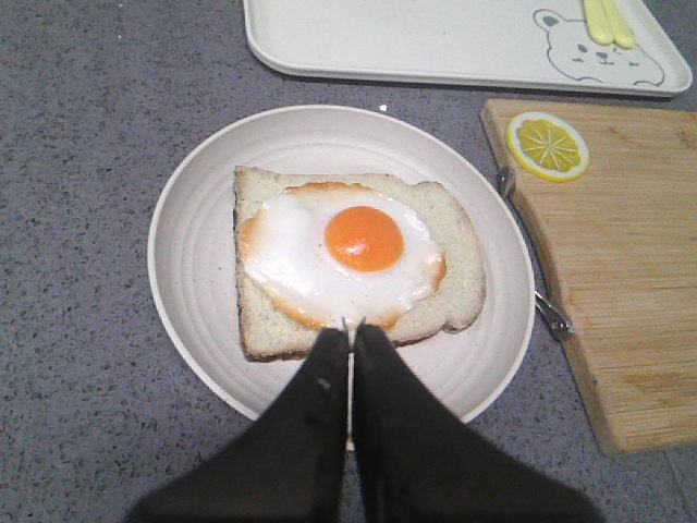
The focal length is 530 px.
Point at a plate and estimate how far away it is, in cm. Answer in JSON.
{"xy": [468, 365], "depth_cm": 27.4}
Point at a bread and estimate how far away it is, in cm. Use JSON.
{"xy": [269, 337], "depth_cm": 24.8}
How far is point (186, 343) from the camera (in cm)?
23.3
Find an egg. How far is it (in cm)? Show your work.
Location: (340, 255)
Endpoints: (239, 253), (443, 256)
Size in pixels = √((443 − 239)² + (256 − 253)²) = 204 px
Real size ≈ 10.7 cm
Depth = focal length × real size ÷ size in pixels = 530 × 10.7 ÷ 204 = 27.8 cm
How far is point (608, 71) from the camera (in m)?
0.451
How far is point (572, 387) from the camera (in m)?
0.286
